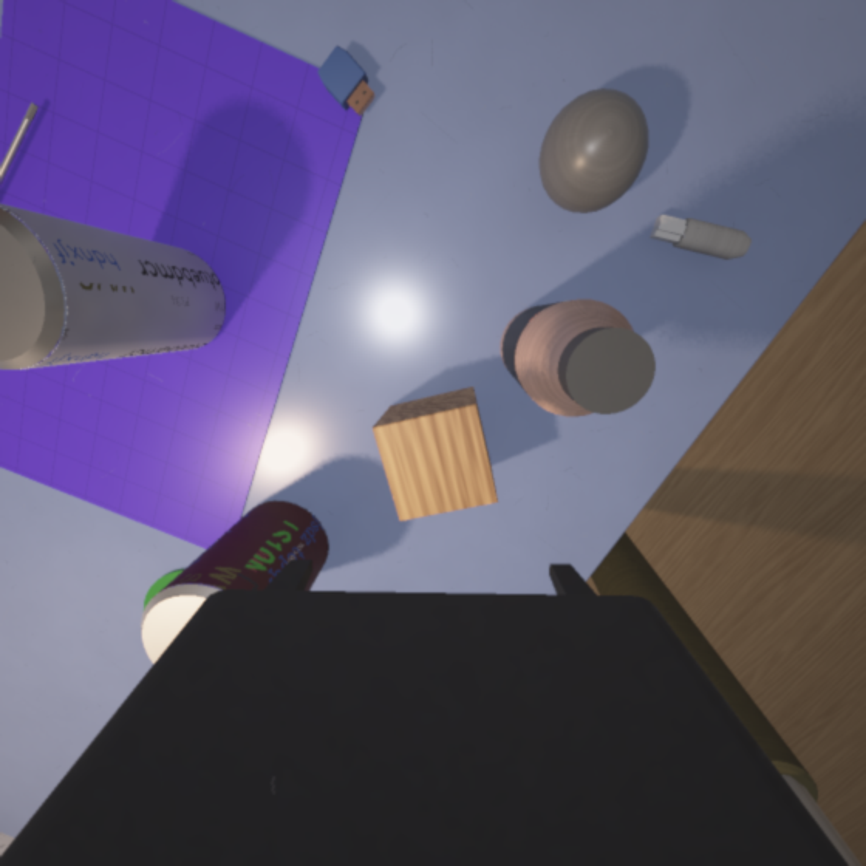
Input: Based on this wrist cam shot, is the surface at 204,336 left of where the TCP is now? (Y/N)
Output: Y
Input: In gripper-forward terms, how far away is the bottle from the tips?
Output: About 2.0 cm
Input: How far ahead of the fingertips is the plug at 347,81, measured along the gripper's pointing direction?
Output: About 15.2 cm
